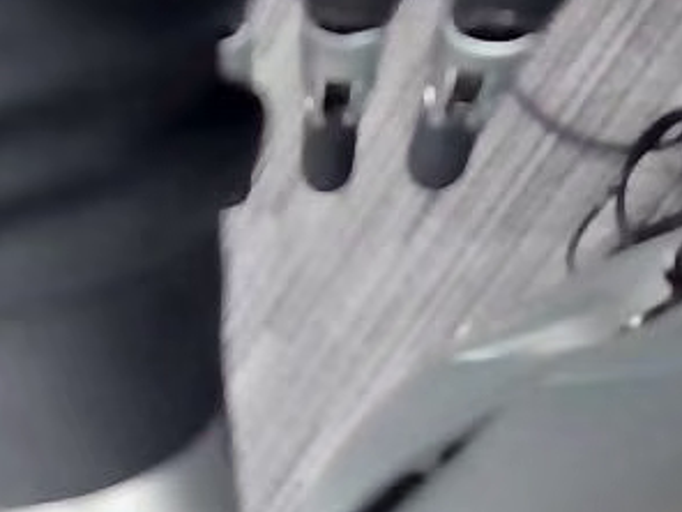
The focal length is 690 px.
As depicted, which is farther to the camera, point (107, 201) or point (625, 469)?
point (625, 469)

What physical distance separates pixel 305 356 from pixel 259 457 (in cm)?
11.6

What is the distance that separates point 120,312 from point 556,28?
1.966 feet

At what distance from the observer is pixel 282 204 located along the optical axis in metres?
0.681

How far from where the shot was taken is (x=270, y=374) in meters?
0.683

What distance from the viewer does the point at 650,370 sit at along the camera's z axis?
147 millimetres

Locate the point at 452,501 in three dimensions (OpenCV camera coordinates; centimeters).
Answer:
(2.2, 4.8, 13.8)

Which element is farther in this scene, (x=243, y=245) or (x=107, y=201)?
(x=243, y=245)

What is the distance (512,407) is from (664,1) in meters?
0.499

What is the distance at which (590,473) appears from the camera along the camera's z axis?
4.82 inches

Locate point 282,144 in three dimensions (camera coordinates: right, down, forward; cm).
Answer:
(-5.6, -10.7, 68.1)

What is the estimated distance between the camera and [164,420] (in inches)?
2.42

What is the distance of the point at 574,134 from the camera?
587 mm

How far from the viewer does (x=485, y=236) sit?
2.006 ft

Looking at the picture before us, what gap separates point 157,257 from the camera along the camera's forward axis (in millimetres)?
57

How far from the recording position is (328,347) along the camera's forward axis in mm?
661

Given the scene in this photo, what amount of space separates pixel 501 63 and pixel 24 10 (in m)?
0.131

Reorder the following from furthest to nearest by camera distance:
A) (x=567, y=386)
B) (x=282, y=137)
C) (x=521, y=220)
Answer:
1. (x=282, y=137)
2. (x=521, y=220)
3. (x=567, y=386)

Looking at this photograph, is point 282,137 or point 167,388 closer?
point 167,388

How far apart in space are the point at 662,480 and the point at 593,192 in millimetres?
499

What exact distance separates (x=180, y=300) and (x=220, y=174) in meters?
0.012

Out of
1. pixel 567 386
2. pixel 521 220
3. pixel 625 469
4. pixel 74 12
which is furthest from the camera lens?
pixel 521 220

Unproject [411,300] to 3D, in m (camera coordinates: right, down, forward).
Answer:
(0.063, 0.040, 0.633)
